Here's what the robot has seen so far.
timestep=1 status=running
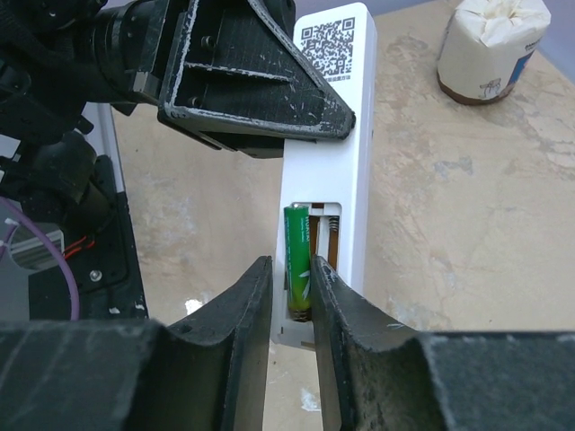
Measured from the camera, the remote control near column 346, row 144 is 143 mm away.
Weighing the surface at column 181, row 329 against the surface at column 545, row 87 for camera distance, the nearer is the surface at column 181, row 329.
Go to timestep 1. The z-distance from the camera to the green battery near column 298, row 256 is 141 mm.
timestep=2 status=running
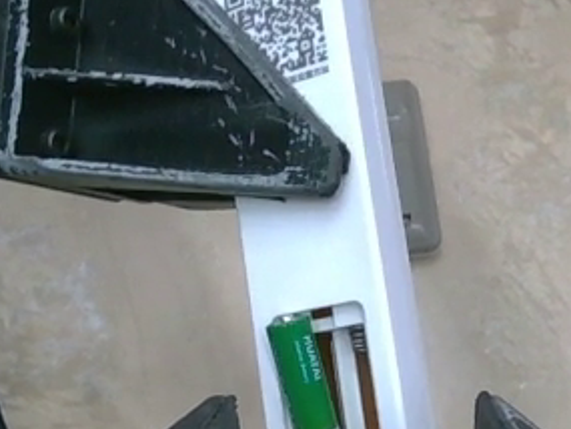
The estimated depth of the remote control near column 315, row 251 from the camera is 179 mm.
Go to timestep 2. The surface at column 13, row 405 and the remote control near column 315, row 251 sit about 373 mm from each other.
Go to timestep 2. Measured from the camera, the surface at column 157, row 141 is 195 mm away.
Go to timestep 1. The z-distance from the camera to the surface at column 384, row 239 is 440 mm.
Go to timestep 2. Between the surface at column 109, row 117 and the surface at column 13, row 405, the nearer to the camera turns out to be the surface at column 109, row 117.
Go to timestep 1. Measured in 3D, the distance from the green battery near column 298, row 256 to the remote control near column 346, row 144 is 49 mm.
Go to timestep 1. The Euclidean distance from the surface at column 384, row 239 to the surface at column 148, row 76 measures 346 mm.
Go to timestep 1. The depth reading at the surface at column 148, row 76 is 155 mm.
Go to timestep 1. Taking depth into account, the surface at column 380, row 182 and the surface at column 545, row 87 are 331 mm apart.
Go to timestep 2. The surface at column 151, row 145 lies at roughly 196 mm from the camera.
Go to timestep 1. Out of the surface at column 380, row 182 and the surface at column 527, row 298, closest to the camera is the surface at column 527, row 298.
